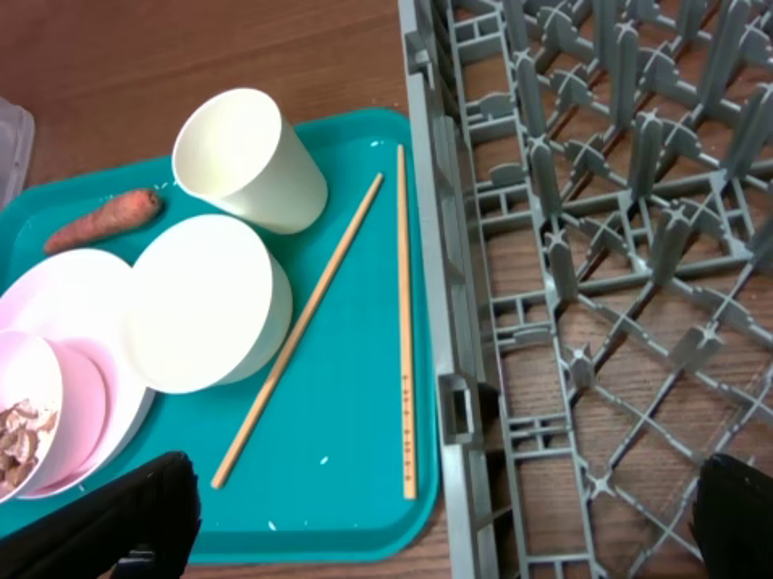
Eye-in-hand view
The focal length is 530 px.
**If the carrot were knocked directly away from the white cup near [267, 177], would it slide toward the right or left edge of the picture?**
Left

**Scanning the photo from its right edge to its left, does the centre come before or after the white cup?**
Before

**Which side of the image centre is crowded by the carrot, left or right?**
Left

